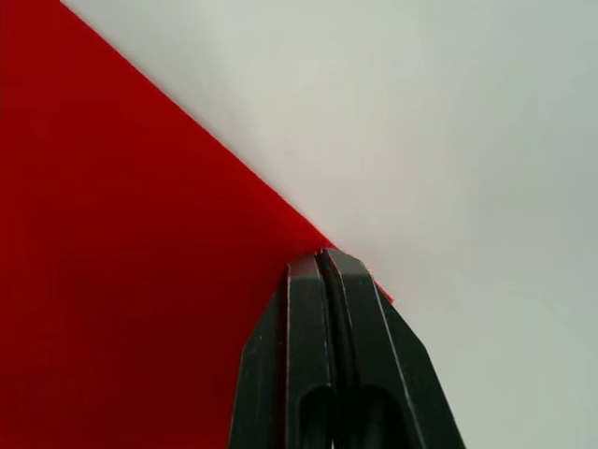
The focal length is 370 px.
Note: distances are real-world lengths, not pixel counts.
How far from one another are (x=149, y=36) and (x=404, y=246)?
88mm

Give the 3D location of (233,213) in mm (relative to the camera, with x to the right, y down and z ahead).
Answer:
(-17, -3, 98)

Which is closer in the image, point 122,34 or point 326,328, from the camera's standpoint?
point 326,328

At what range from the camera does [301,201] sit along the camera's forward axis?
10.0 centimetres

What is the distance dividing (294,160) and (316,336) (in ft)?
0.170

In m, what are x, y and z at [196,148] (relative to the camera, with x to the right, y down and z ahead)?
(-0.027, -0.021, 0.098)

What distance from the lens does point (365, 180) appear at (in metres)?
0.099

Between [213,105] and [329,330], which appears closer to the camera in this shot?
[329,330]

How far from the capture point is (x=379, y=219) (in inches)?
3.97

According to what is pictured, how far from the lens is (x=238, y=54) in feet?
0.313

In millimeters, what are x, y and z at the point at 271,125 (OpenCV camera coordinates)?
(-7, -27, 98)

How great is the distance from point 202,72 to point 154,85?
0.014 m

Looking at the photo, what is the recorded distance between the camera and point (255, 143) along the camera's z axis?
98mm

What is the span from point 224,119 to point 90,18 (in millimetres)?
42

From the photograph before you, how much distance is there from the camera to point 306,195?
0.100m

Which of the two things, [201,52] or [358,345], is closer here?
[358,345]

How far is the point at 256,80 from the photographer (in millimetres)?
96

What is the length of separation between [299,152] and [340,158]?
11mm

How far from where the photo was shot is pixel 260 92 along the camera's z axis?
0.097 m

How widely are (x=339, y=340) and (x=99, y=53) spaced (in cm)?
9.4

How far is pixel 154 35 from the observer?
0.095 meters
